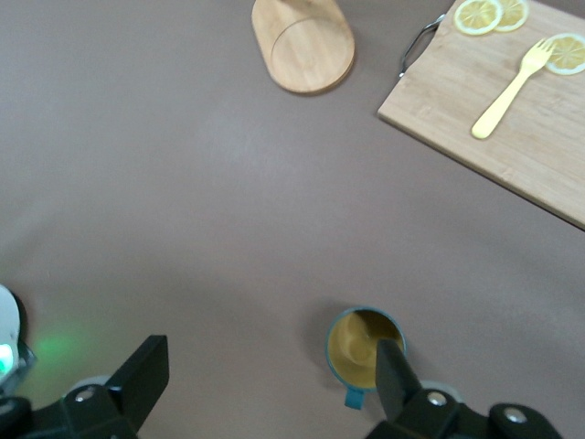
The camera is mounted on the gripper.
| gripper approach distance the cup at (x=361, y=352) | 25.0 cm. |
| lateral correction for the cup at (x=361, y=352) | Right. |
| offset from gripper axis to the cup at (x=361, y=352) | Right: 8.9 cm and down: 11.5 cm. |
